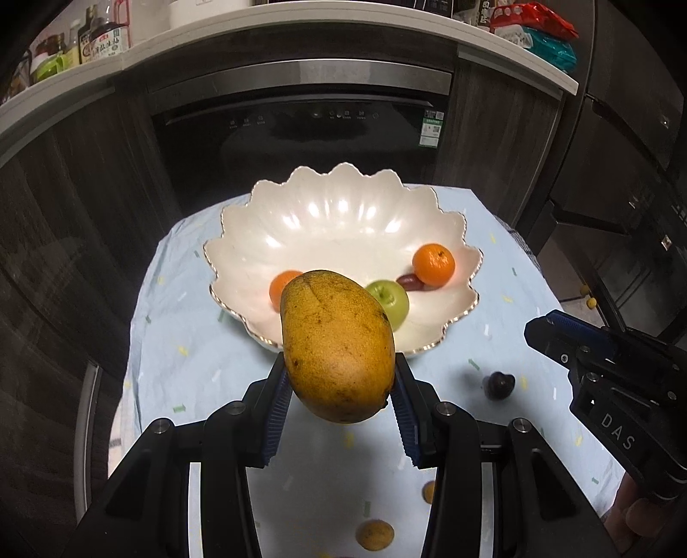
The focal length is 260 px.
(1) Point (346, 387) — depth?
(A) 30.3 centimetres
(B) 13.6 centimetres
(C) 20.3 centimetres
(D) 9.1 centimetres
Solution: (D)
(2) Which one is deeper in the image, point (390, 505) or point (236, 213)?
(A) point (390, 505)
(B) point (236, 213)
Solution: (B)
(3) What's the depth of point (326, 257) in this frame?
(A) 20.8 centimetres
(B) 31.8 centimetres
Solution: (B)
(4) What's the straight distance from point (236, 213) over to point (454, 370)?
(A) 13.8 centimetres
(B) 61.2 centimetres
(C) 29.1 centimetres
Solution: (C)
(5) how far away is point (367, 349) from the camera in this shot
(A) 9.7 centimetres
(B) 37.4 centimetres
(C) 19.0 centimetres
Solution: (A)
